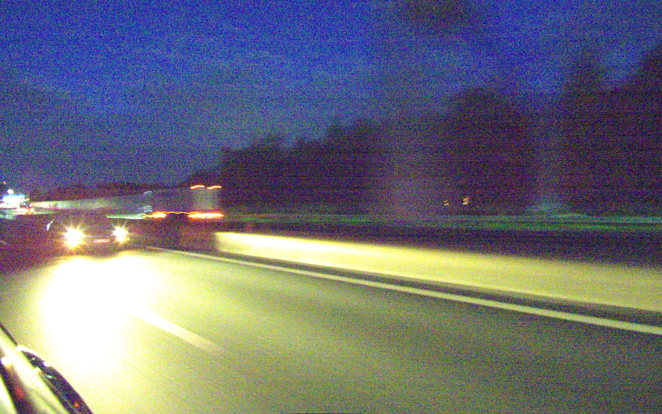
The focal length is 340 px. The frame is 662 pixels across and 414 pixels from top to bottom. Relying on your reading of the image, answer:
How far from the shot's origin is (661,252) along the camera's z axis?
494 cm

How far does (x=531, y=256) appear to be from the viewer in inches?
236

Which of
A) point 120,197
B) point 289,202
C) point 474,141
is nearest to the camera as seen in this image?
point 474,141

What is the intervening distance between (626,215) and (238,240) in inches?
948

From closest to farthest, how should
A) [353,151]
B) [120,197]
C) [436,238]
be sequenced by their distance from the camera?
[436,238]
[353,151]
[120,197]

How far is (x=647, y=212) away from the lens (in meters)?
21.2

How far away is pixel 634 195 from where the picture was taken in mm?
22704

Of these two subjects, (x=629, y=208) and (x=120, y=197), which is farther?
(x=120, y=197)

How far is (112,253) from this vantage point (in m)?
12.2

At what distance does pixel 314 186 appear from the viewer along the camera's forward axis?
41.5 metres

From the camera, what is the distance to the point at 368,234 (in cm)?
841

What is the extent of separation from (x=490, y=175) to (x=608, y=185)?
25.0ft

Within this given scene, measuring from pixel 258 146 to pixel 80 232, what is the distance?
1655 inches

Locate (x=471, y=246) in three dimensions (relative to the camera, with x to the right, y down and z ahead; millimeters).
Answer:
(2822, 776, 6688)

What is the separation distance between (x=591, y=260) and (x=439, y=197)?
2714 cm

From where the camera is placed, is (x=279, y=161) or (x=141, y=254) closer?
(x=141, y=254)

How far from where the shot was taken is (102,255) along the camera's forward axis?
1172 cm

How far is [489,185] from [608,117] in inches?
371

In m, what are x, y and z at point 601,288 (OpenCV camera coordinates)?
(4.23, 1.23, 5.28)

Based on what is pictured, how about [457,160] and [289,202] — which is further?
[289,202]

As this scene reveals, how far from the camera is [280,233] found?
34.4ft

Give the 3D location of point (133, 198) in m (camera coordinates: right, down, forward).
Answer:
(-40.68, -1.60, 72.74)

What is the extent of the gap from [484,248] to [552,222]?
814 inches
